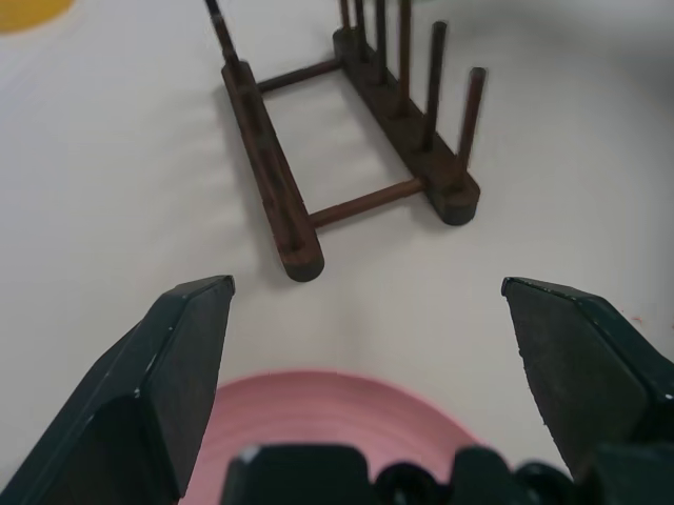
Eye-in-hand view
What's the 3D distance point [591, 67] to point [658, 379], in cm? That's roughly 29.6 cm.
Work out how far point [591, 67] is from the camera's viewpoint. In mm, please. 283 mm from the camera.
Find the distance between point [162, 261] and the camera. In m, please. Looks like 0.237 m.
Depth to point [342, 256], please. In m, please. Maybe 0.226 m.
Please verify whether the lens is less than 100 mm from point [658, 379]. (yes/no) yes
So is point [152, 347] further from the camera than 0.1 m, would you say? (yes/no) no
